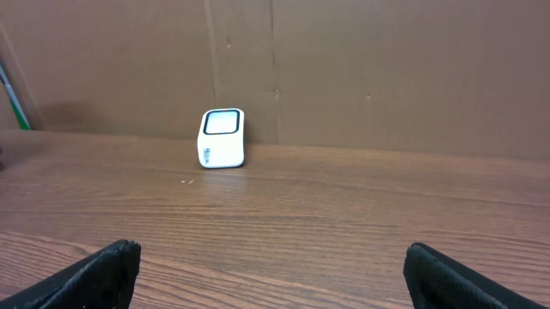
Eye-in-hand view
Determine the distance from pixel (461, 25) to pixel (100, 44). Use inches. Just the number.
30.7
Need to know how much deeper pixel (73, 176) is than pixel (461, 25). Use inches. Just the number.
3.2
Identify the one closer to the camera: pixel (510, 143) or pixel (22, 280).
pixel (22, 280)
